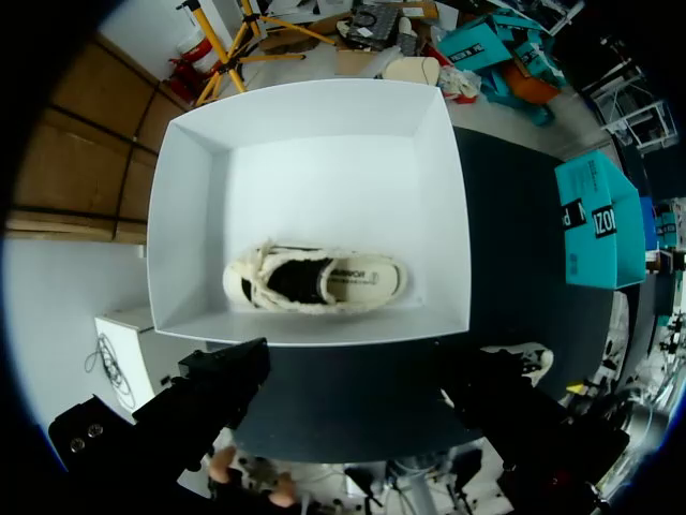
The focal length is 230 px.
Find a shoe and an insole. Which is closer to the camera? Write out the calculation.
Shoe: pixel (277, 278), depth ≈ 28.2 cm
Insole: pixel (358, 279), depth ≈ 31.3 cm
Compare the depths: 28.2 < 31.3
Answer: shoe
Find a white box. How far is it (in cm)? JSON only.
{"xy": [346, 163], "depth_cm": 33.9}
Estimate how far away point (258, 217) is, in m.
0.338
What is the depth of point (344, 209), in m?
0.340
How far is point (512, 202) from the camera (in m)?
0.348
